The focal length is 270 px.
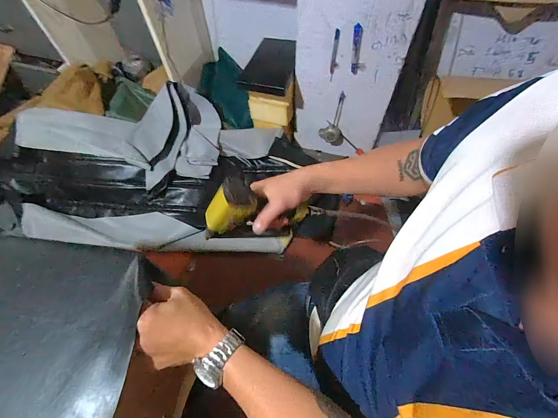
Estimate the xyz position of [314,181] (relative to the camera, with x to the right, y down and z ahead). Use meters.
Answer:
(0.059, -0.047, 0.461)

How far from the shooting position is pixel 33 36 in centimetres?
108.4

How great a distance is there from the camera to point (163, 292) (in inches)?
14.31

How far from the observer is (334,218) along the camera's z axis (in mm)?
938

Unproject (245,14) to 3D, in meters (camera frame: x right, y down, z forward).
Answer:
(-0.123, -0.710, 1.003)

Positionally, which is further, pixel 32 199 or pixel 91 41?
pixel 91 41

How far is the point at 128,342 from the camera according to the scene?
0.32m

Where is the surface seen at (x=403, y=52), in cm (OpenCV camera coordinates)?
(34.3, -43.4, 75.9)

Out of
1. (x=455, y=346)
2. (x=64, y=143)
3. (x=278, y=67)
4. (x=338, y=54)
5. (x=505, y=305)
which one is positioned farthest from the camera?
(x=278, y=67)

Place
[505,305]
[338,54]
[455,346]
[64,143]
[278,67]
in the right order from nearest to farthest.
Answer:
[505,305]
[455,346]
[338,54]
[64,143]
[278,67]

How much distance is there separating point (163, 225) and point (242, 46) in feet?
2.58

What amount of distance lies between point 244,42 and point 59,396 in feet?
3.95

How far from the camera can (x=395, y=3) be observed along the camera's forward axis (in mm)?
672

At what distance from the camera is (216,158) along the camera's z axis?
1004 mm

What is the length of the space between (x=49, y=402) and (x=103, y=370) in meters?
0.06

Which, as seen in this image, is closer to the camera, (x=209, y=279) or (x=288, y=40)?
(x=209, y=279)

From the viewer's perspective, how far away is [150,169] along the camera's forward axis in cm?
95.7

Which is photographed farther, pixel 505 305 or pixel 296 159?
pixel 296 159

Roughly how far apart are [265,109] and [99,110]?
0.58 metres

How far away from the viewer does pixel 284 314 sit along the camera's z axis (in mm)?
719

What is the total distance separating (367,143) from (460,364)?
0.94 meters

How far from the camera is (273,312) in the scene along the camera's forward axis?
72.0cm

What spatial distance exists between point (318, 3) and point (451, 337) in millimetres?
821
